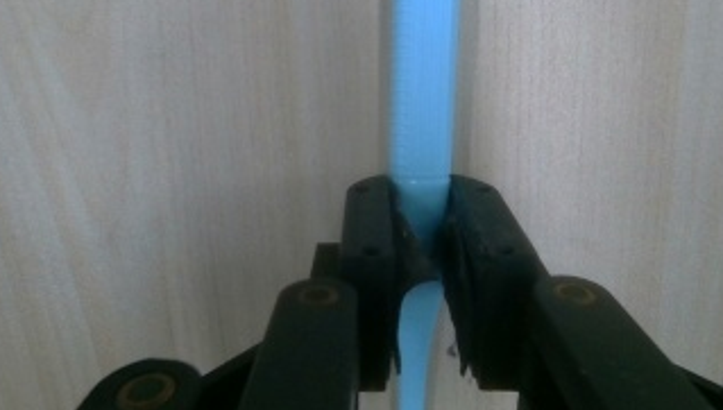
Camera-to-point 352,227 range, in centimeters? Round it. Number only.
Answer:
8
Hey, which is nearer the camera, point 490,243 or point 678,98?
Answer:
point 490,243
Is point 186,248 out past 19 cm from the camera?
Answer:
nope
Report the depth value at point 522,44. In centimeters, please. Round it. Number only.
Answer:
10
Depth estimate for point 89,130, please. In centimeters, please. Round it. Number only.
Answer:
11
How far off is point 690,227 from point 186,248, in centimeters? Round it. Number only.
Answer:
12
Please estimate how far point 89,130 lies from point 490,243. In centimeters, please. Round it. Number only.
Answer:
10
